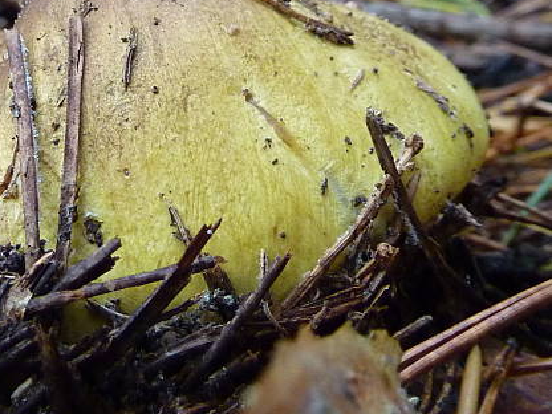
need distance the mushroom at (178, 121) to the dry stick at (69, 141)
Give it in millimetres. Leave out the unit.
Answer: 13
need distance pixel (72, 159) to pixel (177, 41)
Give it in millimetres. Leave out the unit.
Answer: 21
Next, the distance between pixel (169, 100) and pixel (223, 143). Give it in millimetres. Leave out the unit.
Answer: 9
From where this photo was taken, how far away is the mushroom at (178, 121) in millimetres? Leave out the unit.
Answer: 133
How far into the scene is the dry stick at (69, 141), counting from the camera in millimetres? Leave out the unit.
Answer: 132
From the camera, how far is pixel (72, 159) in millimetres? Leave out the unit.
Answer: 131
Tell me how far into the scene pixel (223, 143) sits, measured from the camera. Give it in millimetres. Leave out the unit.
Answer: 133
What depth would a depth sensor at the camera report for pixel (169, 100) in millimetres? Leave out the unit.
Answer: 134
